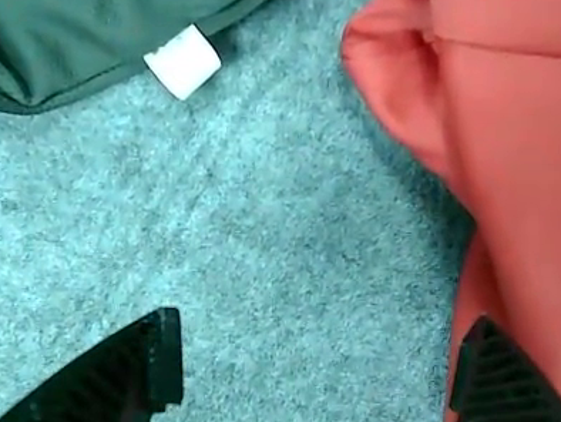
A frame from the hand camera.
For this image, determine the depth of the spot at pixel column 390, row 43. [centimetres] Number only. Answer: 15.2
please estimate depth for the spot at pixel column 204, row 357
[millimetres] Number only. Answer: 185
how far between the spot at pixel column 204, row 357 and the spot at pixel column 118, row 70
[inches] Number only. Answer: 3.3
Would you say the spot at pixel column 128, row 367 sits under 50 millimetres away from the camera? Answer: no
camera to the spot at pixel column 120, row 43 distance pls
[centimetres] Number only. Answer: 14.8
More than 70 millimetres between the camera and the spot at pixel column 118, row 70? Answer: yes
